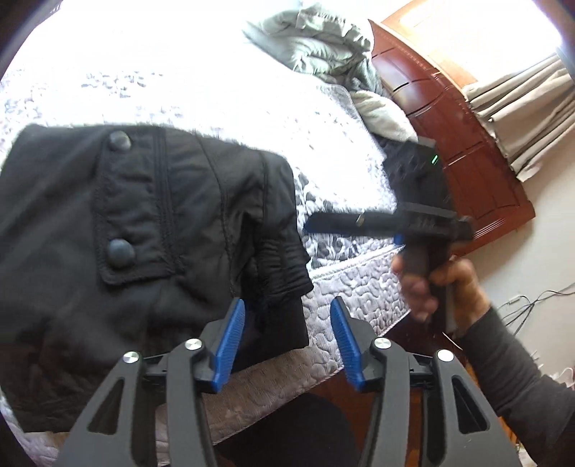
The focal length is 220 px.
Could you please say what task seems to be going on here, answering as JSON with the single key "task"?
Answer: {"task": "handling or folding a dark garment on a bed"}
Kindly provide the distance between the point at (408, 272) and the black pants near (151, 230).
Answer: 20.0 cm
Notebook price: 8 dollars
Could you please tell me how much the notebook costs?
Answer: The notebook costs 8 dollars.
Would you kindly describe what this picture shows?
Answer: A dark garment lies on a bed with a patterned white cover, with blue-tipped gripper jaws in the foreground and a person's hand holding another black gripper device on the right.
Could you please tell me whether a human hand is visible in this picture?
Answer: Yes, a human hand is visible on the right side.
